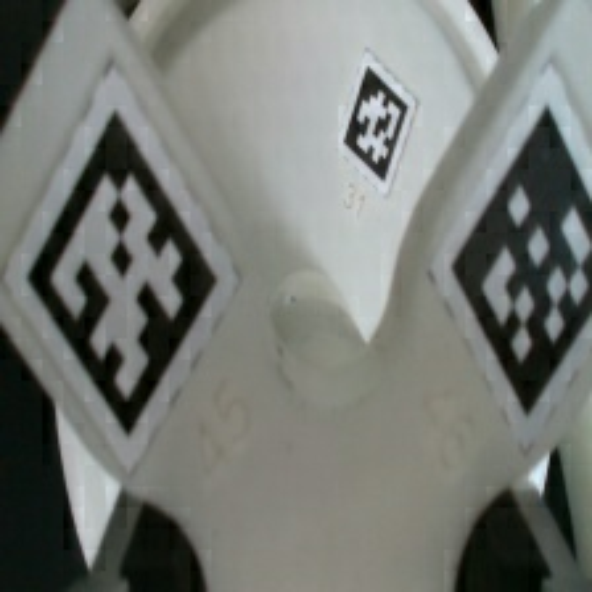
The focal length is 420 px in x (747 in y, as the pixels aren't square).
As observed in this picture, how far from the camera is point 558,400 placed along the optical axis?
0.220 feet

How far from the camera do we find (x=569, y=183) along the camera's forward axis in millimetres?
61

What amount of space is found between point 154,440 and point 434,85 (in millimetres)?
152

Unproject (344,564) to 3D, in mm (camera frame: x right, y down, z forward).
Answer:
(8, 27, 73)

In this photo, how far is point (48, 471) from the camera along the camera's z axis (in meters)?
0.188

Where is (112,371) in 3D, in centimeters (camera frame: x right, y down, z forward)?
(-2.8, 0.7, 6.3)

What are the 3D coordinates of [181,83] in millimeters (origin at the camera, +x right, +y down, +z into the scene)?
(-51, -50, 178)

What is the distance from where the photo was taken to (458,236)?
0.203 feet

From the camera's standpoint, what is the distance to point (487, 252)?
0.062 metres

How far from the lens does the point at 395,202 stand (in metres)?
0.183

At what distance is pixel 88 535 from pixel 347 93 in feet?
0.522

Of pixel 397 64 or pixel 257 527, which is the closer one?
pixel 257 527

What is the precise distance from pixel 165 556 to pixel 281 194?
12.5 centimetres

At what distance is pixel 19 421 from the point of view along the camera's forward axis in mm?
187

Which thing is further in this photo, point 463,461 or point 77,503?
point 77,503

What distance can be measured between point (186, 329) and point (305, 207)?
0.124 meters

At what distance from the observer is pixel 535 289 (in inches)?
2.50

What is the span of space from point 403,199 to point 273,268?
0.059 meters

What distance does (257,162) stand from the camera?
18.1 centimetres
